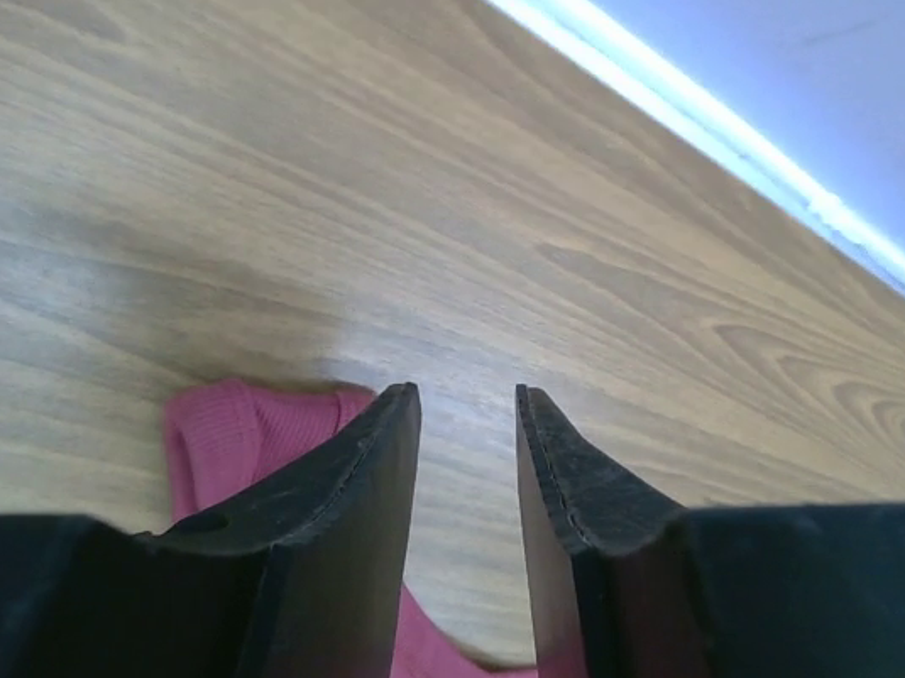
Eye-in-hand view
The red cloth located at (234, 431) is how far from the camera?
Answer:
7.5 inches
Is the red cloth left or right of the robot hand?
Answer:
left
